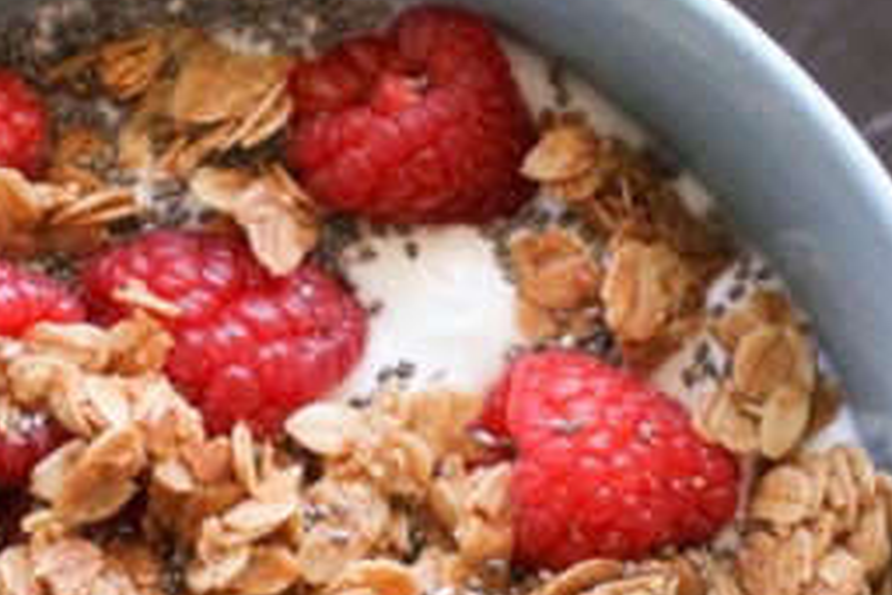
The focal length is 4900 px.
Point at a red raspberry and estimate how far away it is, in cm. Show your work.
Location: (236, 323)
Opposite edges: (92, 257), (344, 372)
Apparent span = √((344 − 92)² + (372 − 257)²) = 277 px
True span ≈ 2.6 cm
Depth = focal length × true span ÷ apparent span = 4900 × 2.6 ÷ 277 = 46.0 cm
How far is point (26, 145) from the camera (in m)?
0.469
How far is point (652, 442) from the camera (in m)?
0.459
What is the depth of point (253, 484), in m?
0.457
